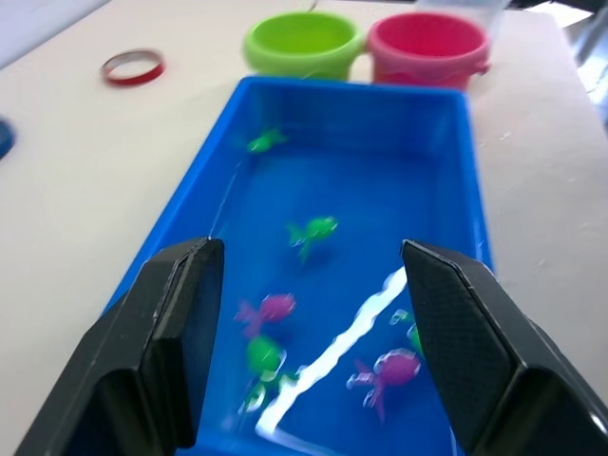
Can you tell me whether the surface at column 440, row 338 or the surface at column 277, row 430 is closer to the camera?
the surface at column 440, row 338

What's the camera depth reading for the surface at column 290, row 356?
0.223 metres

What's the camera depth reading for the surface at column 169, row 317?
0.060 metres

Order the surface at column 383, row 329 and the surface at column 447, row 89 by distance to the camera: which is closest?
the surface at column 383, row 329

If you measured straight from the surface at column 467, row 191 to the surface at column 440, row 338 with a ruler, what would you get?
0.185 metres

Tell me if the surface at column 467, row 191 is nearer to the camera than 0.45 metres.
yep

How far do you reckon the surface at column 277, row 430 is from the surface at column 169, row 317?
0.167 metres

